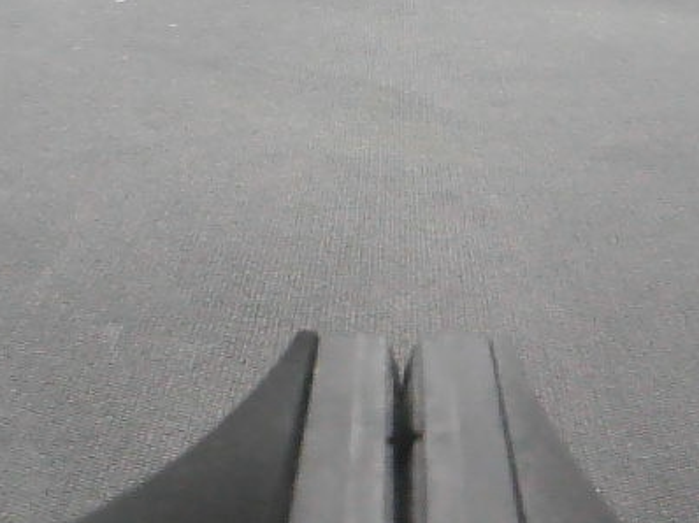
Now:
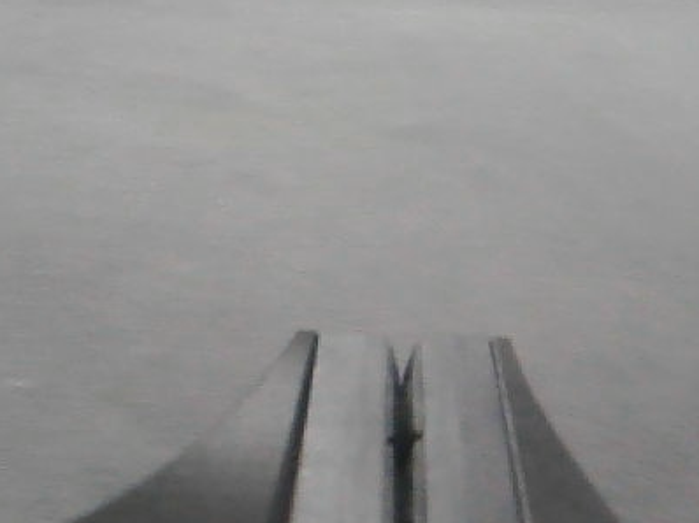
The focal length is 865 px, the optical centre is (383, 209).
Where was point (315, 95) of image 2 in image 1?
[517, 104]
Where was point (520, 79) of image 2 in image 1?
out of view
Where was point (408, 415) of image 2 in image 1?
on the gripper
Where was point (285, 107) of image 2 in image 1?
[488, 117]
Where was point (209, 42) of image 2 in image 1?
[397, 41]
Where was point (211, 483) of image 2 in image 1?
on the gripper
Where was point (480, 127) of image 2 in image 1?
out of view
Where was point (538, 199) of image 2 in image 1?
out of view
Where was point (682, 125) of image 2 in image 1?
out of view
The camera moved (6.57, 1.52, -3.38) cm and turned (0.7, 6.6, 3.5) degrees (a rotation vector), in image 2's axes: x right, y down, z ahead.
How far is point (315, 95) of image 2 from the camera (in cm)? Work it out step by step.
In image 1: (517, 104)
Lens distortion: small
Without the rotation = (517, 104) rotated by (-0.7, -6.6, -3.5) degrees = (410, 111)
Parallax in x = 410 - 315 = 95 px
Pixels from centre = 410 - 383 = 27 px
Depth = (focal length * move right - pixels from centre * move ahead) / parallax = (865 * 6.57 - 27 * (-3.38)) / 95 = (5683.05 - (-91.26)) / 95 = 5774.31 / 95 = 60.8 cm
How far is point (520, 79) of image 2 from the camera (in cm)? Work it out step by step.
In image 1: out of view, so can't triangulate
Estimated depth: about 67.6 cm
